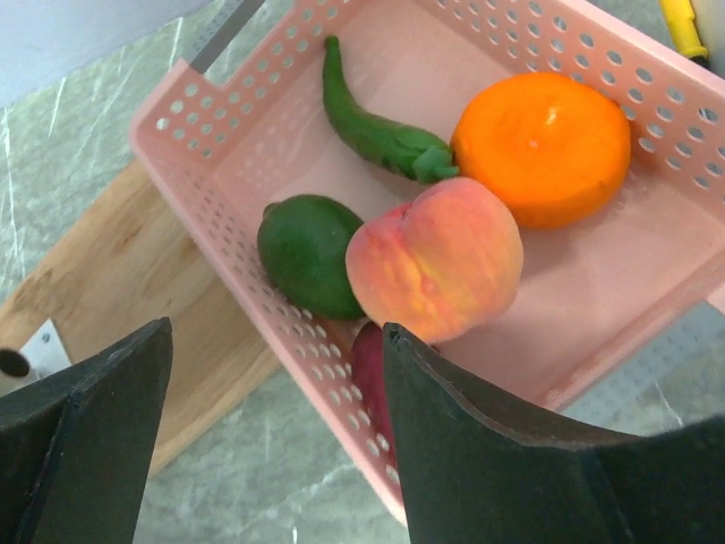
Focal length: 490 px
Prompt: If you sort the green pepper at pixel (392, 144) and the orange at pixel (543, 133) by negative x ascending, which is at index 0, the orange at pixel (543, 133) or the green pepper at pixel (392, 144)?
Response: The orange.

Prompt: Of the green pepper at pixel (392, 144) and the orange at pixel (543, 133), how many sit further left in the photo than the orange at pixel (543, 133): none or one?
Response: One.

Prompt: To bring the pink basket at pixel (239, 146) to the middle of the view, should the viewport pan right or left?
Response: Left.

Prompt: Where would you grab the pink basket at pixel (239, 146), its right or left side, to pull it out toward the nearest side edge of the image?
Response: Left.

